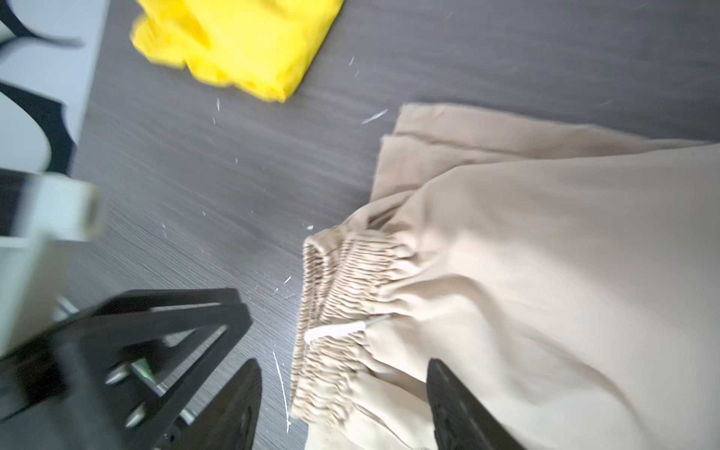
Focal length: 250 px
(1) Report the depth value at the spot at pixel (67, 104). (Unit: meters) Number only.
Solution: 0.406
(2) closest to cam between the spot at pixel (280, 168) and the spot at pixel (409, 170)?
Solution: spot at pixel (409, 170)
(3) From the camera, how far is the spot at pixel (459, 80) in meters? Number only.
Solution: 0.212
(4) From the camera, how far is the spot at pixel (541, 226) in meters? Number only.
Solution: 0.190
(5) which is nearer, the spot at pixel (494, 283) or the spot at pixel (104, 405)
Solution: spot at pixel (104, 405)
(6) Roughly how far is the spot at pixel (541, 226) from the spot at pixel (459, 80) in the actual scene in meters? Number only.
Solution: 0.128
